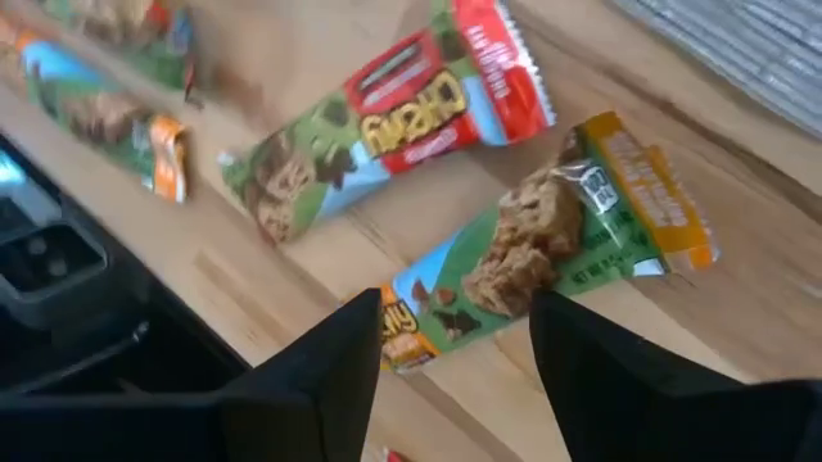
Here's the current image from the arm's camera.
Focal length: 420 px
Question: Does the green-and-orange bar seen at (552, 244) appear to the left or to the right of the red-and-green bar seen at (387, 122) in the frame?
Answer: Right.

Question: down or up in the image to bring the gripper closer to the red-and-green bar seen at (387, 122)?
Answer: Up.

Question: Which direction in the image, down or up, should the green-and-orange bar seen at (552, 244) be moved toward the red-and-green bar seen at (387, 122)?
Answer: Up.

